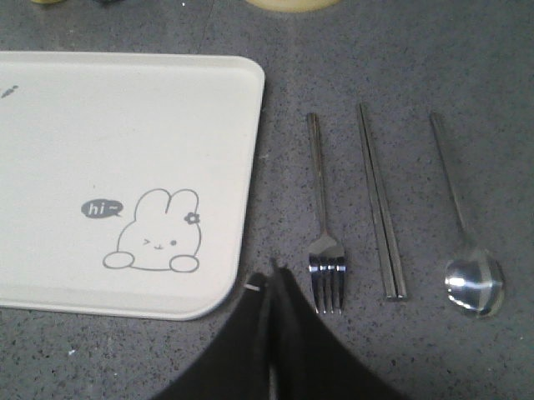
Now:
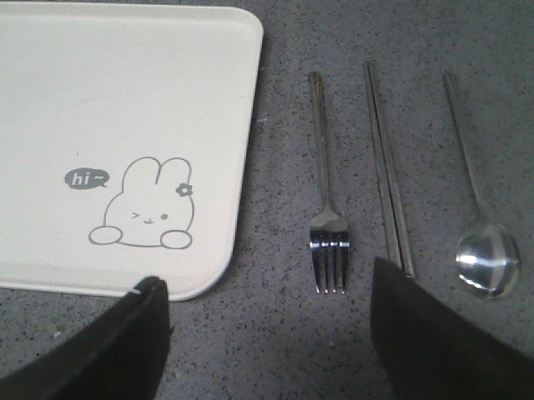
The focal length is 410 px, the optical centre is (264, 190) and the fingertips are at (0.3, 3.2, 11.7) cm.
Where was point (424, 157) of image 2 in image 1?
[413, 188]
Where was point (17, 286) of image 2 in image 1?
[35, 306]
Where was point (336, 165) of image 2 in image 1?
[333, 196]
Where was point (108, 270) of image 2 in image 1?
[121, 292]
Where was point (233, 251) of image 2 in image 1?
[237, 274]
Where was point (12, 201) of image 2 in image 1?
[32, 229]
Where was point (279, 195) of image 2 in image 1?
[279, 223]
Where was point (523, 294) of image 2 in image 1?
[509, 313]
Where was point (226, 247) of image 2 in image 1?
[231, 271]
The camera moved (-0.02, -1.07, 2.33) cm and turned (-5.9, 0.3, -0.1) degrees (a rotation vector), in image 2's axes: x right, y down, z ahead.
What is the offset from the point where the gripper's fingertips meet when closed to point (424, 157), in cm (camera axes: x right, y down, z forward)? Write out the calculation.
In image 1: (413, 188)
Lens distortion: small, but there's too little parallax to triangulate reliably
Estimated depth ≈ 29.4 cm
Right of the camera = (x − centre x) × depth ÷ focal length = (424 − 264) × 29.4 ÷ 410 = 11.5 cm
Down from the camera = (y − centre y) × depth ÷ focal length = (157 − 190) × 29.4 ÷ 410 = -2.4 cm
From the fingertips = (right, down, depth) − fingertips = (11.5, -2.4, 29.4) − (0.3, 3.2, 11.7) = (11.2, -5.6, 17.7) cm
Between the fingers? no
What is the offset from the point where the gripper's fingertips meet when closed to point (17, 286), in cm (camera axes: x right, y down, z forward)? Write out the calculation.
In image 1: (35, 306)
Lens distortion: small
Without the rotation = (35, 306) rotated by (5.9, -0.3, 0.1) degrees = (37, 261)
Disparity in y = 261 − 286 = -25 px
Pixels from centre = 261 − 190 = 71 px
Depth = (focal length × move down − pixels from centre × move ahead) ÷ disparity = (410 × (-1.07) − 71 × 2.33) ÷ (-25) = (-438.7 − 165.43) ÷ (-25) = -604.13 ÷ (-25) = 24.2 cm
Right of the camera ≈ -14.4 cm
Down from the camera ≈ 5.6 cm
From the fingertips = (right, down, depth) − fingertips = (-14.4, 5.6, 24.2) − (0.3, 3.2, 11.7) = (-14.7, 2.4, 12.5) cm
Between the fingers? no
